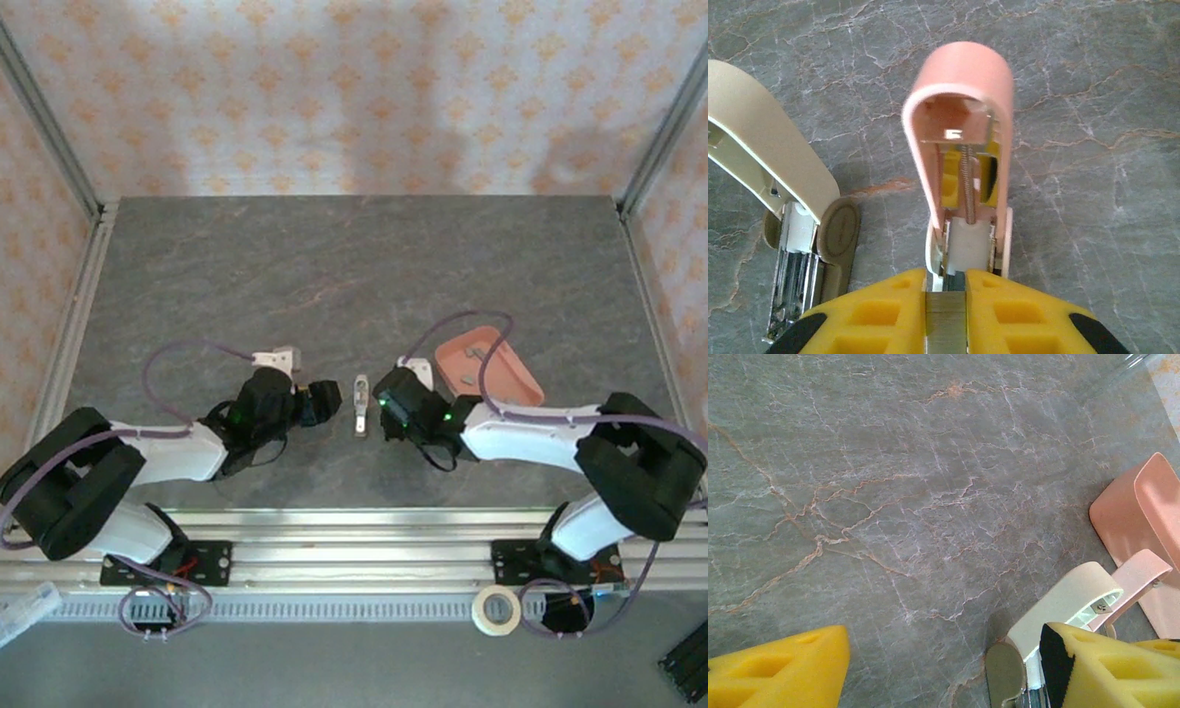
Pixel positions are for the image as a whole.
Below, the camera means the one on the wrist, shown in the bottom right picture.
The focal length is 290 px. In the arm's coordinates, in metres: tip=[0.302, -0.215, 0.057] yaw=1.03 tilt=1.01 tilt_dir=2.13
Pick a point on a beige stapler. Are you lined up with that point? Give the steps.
Beige stapler: pixel (1062, 601)
Going straight down, the gripper lands at: (884, 643)
Error right in the picture ≈ 0.055 m
Error up in the picture ≈ 0.015 m
Picture right, in the arm's axes = (cos(yaw), sin(yaw)) = (cos(1.03), sin(1.03)) = (0.515, 0.857)
Picture up, in the arm's axes = (-sin(yaw), cos(yaw)) = (-0.857, 0.515)
Move = error right × picture right + error up × picture up = 0.055 × (0.515, 0.857) + 0.015 × (-0.857, 0.515) = (0.015, 0.055) m
Target = tip + move = (0.302, -0.215) + (0.015, 0.055) = (0.317, -0.160) m
Distance to move = √(0.015² + 0.055²) = 0.057 m
Lined up (within 0.02 m)? 0.057 ≥ 0.02, so no
